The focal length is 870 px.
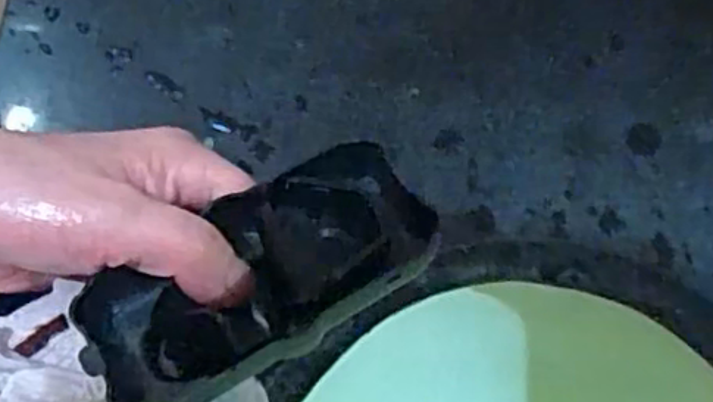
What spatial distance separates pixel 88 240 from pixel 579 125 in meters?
0.26

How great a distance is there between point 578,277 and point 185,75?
0.21 metres

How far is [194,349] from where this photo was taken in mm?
265

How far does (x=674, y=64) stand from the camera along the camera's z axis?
0.44 m

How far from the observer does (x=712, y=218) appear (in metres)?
0.41

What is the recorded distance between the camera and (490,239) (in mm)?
402

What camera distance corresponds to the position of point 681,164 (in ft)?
1.38

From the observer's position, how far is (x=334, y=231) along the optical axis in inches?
11.28

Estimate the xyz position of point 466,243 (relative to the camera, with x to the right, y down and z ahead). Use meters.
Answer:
(0.051, 0.019, 0.401)

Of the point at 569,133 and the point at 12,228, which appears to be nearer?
the point at 12,228

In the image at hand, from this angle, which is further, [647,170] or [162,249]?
[647,170]

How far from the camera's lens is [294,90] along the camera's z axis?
1.391 feet

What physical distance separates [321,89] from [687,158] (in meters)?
0.18

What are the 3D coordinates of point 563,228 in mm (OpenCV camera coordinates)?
(96, 13, 406)

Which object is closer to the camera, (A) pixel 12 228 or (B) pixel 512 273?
(A) pixel 12 228

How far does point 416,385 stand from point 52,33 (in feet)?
0.85

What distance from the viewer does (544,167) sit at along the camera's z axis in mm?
416

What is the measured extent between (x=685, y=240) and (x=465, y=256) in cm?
10.2

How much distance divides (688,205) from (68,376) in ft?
0.94

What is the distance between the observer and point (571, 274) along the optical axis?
0.41 metres

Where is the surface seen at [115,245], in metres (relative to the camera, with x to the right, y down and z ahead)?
(-0.071, 0.013, 0.256)
